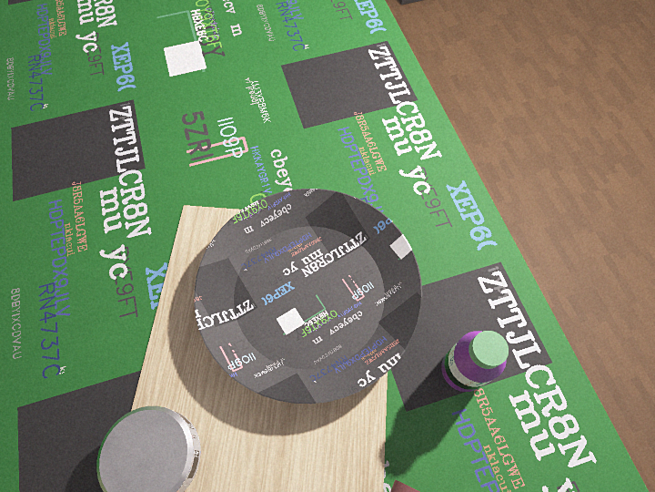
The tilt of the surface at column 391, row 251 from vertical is 55 degrees.
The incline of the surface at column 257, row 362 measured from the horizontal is 35 degrees.
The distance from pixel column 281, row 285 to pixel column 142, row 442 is 7.8 inches.
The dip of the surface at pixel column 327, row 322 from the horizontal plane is 0 degrees.
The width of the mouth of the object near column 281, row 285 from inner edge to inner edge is 9.2 inches.
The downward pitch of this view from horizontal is 64 degrees.
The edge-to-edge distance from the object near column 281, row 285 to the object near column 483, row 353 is 1.5 inches.
